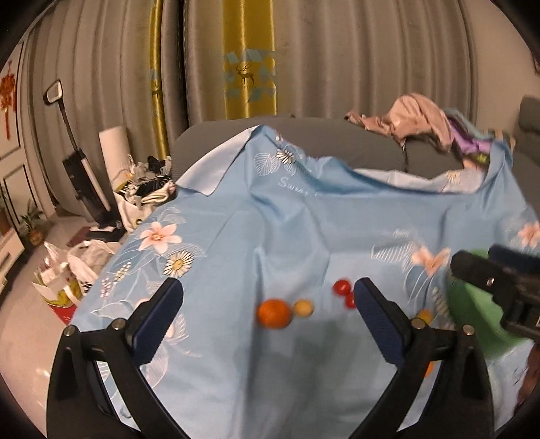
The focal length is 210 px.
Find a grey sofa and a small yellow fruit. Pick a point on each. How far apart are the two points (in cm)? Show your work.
Grey sofa: at (321, 142), depth ≈ 55.1 cm
Small yellow fruit: at (302, 307), depth ≈ 25.5 cm
Difference in the image plane ≈ 35.5 cm
Depth difference = 55.1 − 25.5 = 29.6 cm
Straight-line distance = √(difference in the image plane² + depth difference²) = √(35.5² + 29.6²) = 46.2 cm
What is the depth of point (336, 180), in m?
0.543
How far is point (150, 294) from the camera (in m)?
0.277
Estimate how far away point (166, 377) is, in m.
0.170
